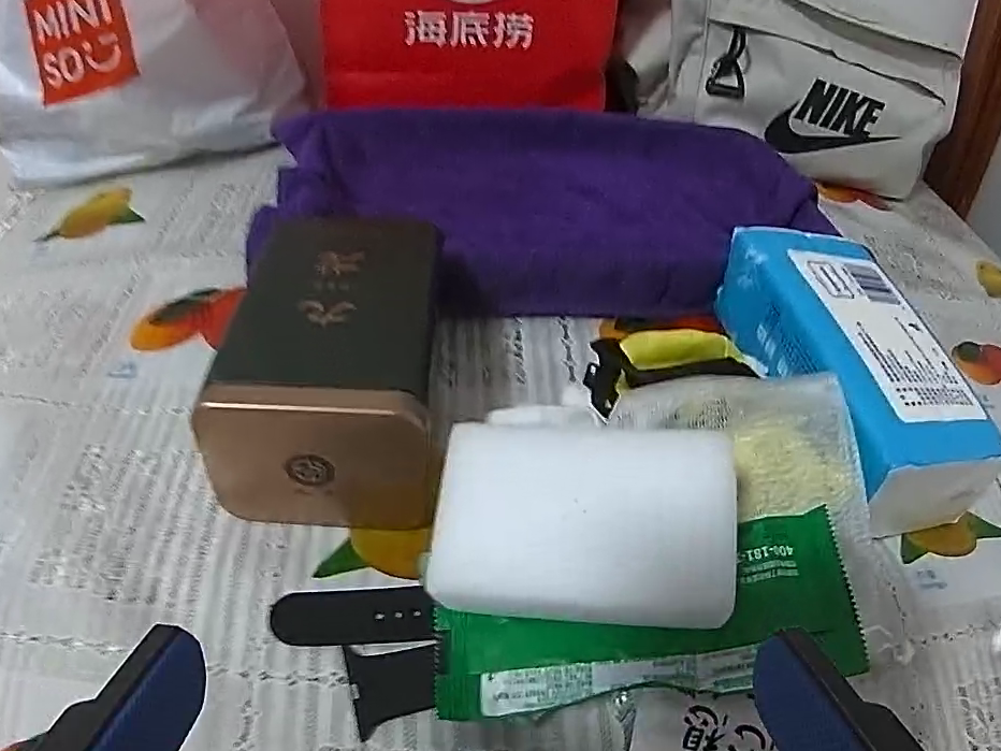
physical length of the white sponge block: 0.080 meters
the white sponge block physical width: 0.051 meters
camera-nearest of the purple towel and the blue tissue pack: The blue tissue pack
